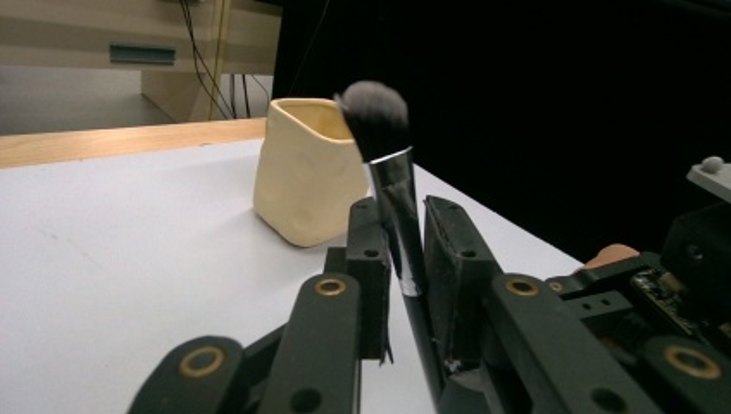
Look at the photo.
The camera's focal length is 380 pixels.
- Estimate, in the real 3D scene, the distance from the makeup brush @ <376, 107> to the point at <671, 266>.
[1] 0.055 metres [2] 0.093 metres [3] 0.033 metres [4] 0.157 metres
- 4
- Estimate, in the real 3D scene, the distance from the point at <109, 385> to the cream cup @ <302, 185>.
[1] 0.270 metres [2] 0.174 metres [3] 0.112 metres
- 2
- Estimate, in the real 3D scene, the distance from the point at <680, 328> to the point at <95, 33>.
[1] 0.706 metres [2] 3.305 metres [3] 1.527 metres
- 3
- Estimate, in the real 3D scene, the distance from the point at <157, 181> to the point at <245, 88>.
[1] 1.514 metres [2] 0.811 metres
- 1
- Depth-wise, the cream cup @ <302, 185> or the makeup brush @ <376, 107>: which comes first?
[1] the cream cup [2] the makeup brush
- 2
